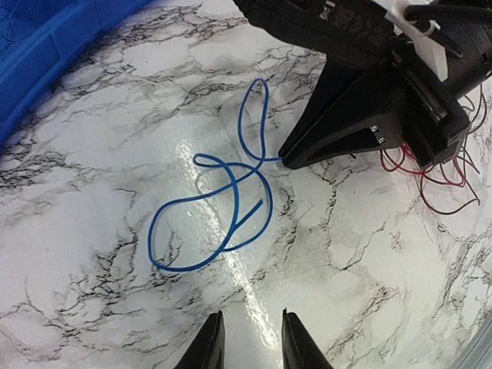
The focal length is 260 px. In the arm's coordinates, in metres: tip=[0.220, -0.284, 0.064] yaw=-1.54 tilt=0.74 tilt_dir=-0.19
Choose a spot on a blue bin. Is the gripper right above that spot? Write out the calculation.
Blue bin: pixel (54, 34)
Spot straight below the gripper: (235, 304)
Offset right in the picture ≈ -0.136 m
Offset up in the picture ≈ 0.164 m
Picture right, in the arm's axes = (cos(yaw), sin(yaw)) = (cos(-1.54), sin(-1.54)) = (0.031, -1.000)
Picture up, in the arm's axes = (-sin(yaw), cos(yaw)) = (1.000, 0.031)
Move = offset right · picture right + offset up · picture up = -0.136 · (0.031, -1.000) + 0.164 · (1.000, 0.031) = (0.160, 0.141) m
Goal = tip + move = (0.220, -0.284) + (0.160, 0.141) = (0.380, -0.143) m
Distance to move = √(0.160² + 0.141²) = 0.213 m
Lined up (within 0.02 m)? 0.213 ≥ 0.02, so no
